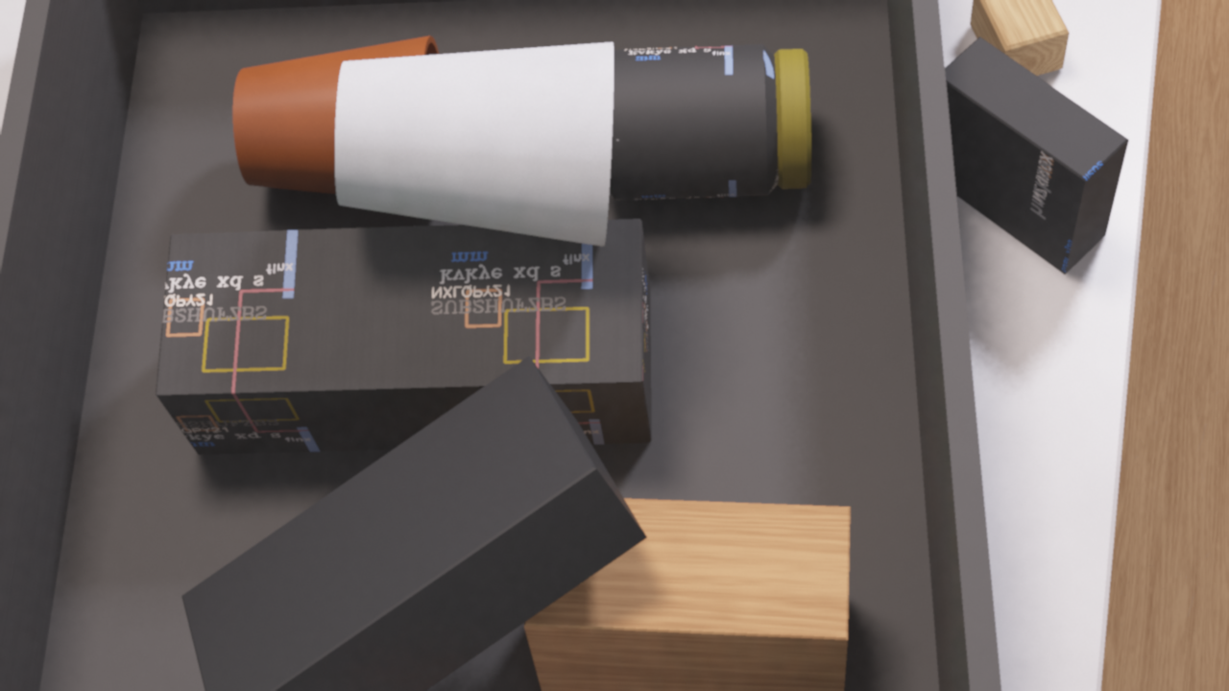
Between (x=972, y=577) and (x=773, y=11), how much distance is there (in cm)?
38.3

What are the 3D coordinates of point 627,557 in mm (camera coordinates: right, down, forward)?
(5, 81, 806)

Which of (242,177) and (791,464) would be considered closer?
(791,464)

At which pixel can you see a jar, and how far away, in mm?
(710,122), 936 mm

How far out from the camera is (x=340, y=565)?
78.3cm

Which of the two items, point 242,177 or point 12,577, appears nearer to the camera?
point 12,577

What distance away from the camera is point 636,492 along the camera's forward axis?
3.004 ft

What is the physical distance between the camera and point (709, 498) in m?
0.912

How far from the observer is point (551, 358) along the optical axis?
87.1cm

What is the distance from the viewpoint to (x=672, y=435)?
3.047 feet

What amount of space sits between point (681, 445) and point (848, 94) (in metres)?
0.207

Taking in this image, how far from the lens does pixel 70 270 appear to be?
3.100ft

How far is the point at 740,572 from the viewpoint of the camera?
2.624 feet

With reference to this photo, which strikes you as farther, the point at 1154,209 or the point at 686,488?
the point at 1154,209

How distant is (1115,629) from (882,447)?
3.136 ft

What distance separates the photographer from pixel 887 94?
1.014m

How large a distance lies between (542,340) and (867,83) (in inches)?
9.64

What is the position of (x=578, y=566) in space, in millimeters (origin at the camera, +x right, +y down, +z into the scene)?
(-13, 81, 767)
